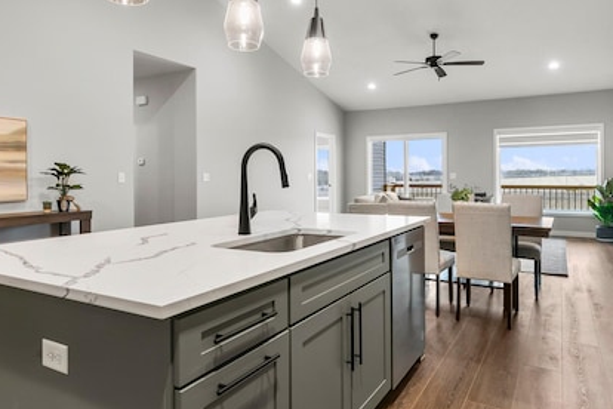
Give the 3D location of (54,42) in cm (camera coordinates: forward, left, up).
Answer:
(412, 241, 156)

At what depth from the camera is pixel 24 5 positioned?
152 inches

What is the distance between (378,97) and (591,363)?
675 cm

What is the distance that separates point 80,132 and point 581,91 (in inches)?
312

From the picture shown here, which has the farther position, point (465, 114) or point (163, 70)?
point (465, 114)

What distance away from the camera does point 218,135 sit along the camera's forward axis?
596 centimetres

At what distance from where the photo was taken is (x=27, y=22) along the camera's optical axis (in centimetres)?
391

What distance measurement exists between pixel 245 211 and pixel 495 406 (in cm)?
158

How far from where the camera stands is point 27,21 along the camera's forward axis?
3903 mm

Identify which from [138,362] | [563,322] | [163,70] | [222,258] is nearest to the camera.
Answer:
[138,362]

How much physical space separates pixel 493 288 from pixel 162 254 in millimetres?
3751

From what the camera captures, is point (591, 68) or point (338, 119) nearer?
point (591, 68)

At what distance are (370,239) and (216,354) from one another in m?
0.93

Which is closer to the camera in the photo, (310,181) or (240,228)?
(240,228)

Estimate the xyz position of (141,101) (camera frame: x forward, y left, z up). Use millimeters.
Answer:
(6098, 2321, 1468)

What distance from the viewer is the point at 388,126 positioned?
934 cm

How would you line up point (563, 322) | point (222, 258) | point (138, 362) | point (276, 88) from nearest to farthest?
point (138, 362)
point (222, 258)
point (563, 322)
point (276, 88)

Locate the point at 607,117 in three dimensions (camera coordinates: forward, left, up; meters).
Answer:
(7.38, -5.27, 1.53)

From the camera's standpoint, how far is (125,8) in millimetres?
4688

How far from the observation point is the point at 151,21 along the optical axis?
4.98 meters

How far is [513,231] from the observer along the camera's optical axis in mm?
3720

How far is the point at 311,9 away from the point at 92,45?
2883 millimetres

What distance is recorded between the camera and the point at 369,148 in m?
9.64
